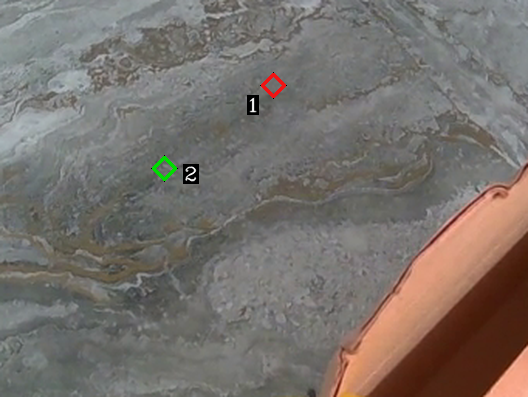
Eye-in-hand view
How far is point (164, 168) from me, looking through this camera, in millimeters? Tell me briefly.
Measured from the camera, point (164, 168) is 247 millimetres away.
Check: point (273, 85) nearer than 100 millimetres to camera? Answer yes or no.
No
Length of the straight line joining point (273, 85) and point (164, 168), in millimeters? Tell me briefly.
distance from point (273, 85) to point (164, 168) is roughly 70 millimetres
